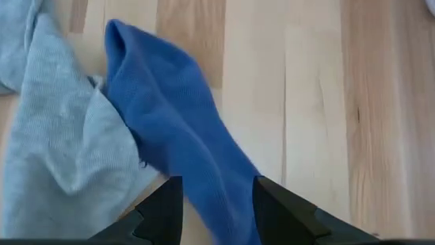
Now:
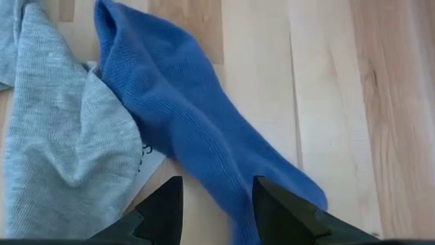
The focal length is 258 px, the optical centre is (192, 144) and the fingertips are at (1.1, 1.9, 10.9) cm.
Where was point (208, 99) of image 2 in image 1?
[204, 123]
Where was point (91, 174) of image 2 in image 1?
[88, 186]
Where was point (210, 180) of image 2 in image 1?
[198, 199]
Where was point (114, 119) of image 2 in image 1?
[115, 136]
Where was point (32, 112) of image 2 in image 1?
[35, 120]
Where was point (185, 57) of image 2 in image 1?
[186, 80]
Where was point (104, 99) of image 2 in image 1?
[107, 115]
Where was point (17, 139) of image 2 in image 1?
[19, 145]
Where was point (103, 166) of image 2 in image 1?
[100, 179]
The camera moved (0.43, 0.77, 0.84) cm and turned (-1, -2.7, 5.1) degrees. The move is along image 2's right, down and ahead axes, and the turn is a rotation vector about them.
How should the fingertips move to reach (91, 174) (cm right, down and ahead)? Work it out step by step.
Same point in image 1: (88, 186)
Lens distortion: small
Without the rotation = (88, 186) rotated by (1, 2.7, -5.1) degrees = (106, 189)
Disparity in x = 106 - 91 = 15 px
Pixels from centre = 106 - 192 = -86 px
Depth = (focal length * move right - pixels from centre * move ahead) / disparity = (258 * 0.43 - (-86) * 0.84) / 15 = (110.94 - (-72.24)) / 15 = 183.18 / 15 = 12.2 cm
Right of the camera = (x - centre x) * depth / focal length = (91 - 192) * 12.2 / 258 = -4.8 cm
Down from the camera = (y - centre y) * depth / focal length = (174 - 144) * 12.2 / 258 = 1.4 cm
From the fingertips = (right, down, depth) - fingertips = (-4.8, 1.4, 12.2) - (1.1, 1.9, 10.9) = (-5.9, -0.5, 1.3) cm
Between the fingers? no
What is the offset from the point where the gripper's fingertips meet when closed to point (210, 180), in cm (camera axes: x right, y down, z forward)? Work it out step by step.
Same point in image 1: (198, 199)
Lens distortion: small
Without the rotation = (198, 199) rotated by (1, 2.7, -5.1) degrees = (215, 193)
Disparity in y = 193 - 180 = 13 px
Pixels from centre = 193 - 144 = 49 px
Depth = (focal length * move down - pixels from centre * move ahead) / disparity = (258 * 0.77 - 49 * 0.84) / 13 = (198.66 - 41.16) / 13 = 157.5 / 13 = 12.1 cm
Right of the camera = (x - centre x) * depth / focal length = (210 - 192) * 12.1 / 258 = 0.8 cm
Down from the camera = (y - centre y) * depth / focal length = (180 - 144) * 12.1 / 258 = 1.7 cm
From the fingertips = (right, down, depth) - fingertips = (0.8, 1.7, 12.1) - (1.1, 1.9, 10.9) = (-0.3, -0.2, 1.2) cm
Between the fingers? maybe
